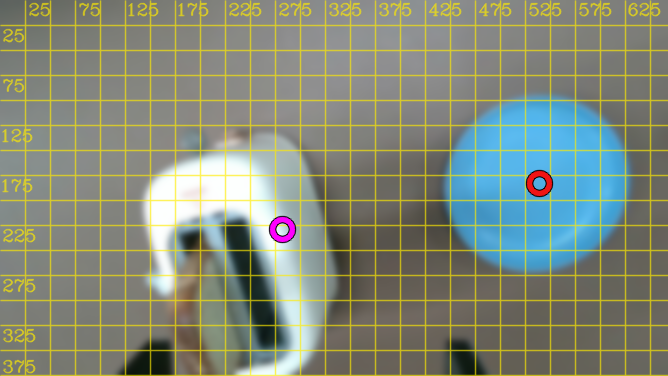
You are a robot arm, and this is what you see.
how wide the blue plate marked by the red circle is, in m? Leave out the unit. 0.201
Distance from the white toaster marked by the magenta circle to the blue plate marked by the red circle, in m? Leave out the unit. 0.305
